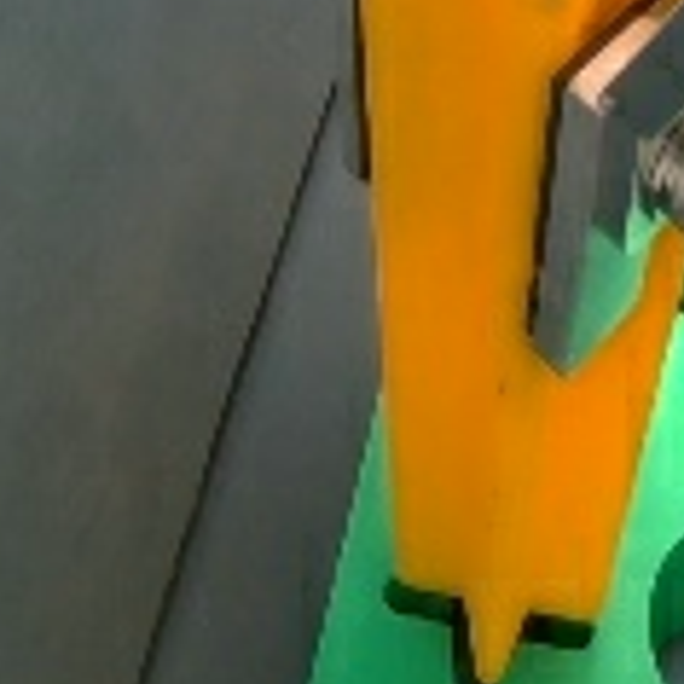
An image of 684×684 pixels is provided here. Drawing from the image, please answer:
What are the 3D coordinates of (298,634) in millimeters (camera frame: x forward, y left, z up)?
(301, 14, -73)

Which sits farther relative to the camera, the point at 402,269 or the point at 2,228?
the point at 2,228

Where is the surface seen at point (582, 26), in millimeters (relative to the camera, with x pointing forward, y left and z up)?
(124, -33, 33)

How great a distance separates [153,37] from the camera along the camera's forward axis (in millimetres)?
372

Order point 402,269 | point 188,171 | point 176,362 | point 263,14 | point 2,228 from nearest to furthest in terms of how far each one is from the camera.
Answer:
point 402,269 → point 2,228 → point 176,362 → point 188,171 → point 263,14

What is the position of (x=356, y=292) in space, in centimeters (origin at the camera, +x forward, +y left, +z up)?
(37.4, -0.7, 1.5)

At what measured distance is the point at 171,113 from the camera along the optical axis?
0.367 metres

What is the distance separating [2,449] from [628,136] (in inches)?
8.93

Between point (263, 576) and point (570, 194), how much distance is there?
208mm

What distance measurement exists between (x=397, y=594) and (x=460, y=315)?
10.6 centimetres

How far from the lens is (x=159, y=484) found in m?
0.322

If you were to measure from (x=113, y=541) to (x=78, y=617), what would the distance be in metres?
0.022

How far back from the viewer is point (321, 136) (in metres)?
0.425

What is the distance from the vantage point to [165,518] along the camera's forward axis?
0.319 m

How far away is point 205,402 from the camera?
34.2cm

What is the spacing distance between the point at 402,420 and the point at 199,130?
0.218 meters

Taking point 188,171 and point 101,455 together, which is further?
point 188,171

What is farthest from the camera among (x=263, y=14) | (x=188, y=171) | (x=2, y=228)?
(x=263, y=14)

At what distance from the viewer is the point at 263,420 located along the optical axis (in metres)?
0.348

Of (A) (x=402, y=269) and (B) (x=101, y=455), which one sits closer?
(A) (x=402, y=269)

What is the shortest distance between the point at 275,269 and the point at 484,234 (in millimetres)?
243

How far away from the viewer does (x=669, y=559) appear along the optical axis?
241mm

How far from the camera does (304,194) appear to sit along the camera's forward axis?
408mm
